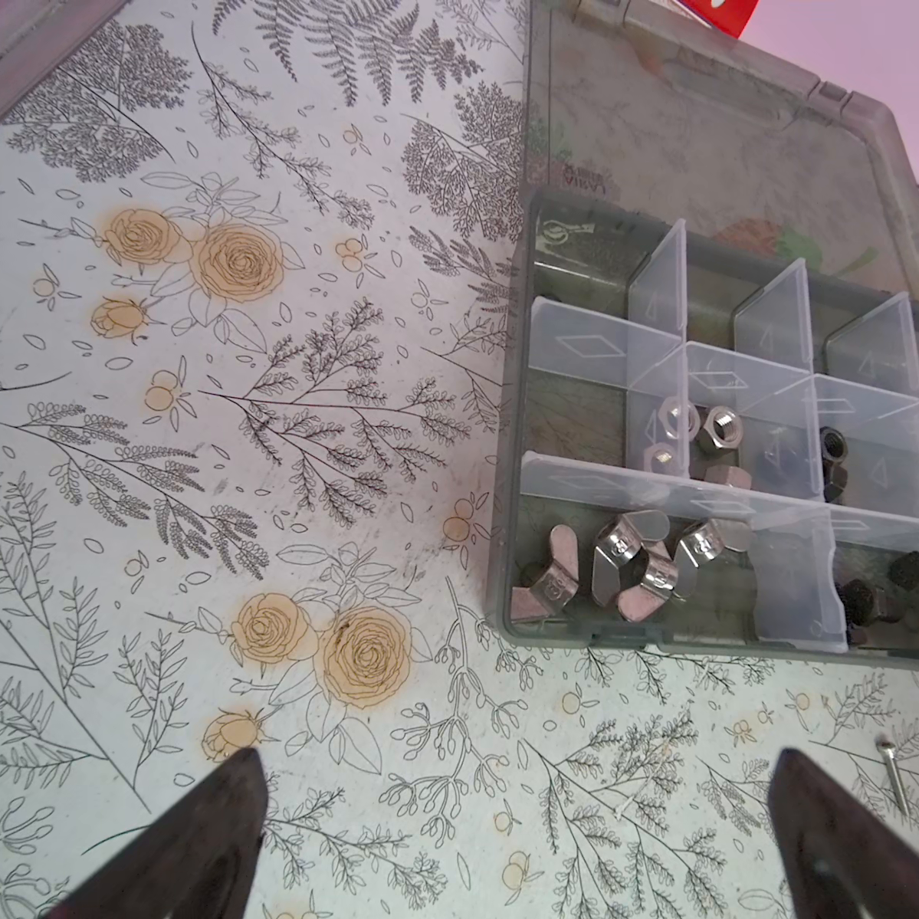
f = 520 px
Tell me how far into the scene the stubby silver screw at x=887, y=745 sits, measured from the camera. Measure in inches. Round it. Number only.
11
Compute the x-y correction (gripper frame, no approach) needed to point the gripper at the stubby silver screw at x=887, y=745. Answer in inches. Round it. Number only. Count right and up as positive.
(8, -6)
